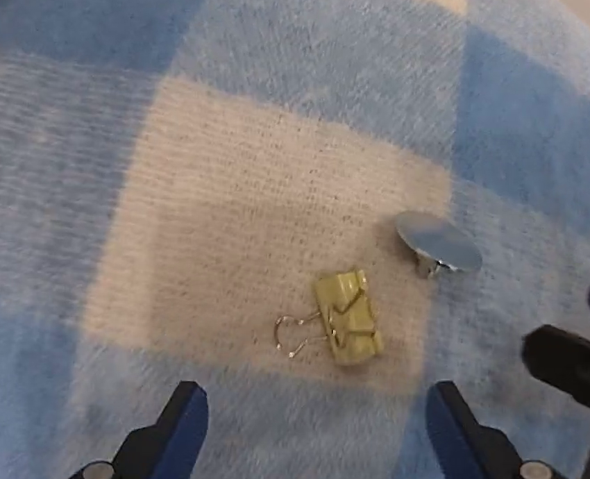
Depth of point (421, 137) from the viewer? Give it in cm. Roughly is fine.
Close to 18cm.
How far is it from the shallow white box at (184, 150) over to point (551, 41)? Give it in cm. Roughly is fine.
This image doesn't seem to have a shallow white box in it.
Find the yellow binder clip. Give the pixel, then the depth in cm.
(350, 319), 15cm
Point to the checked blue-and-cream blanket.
(196, 111)
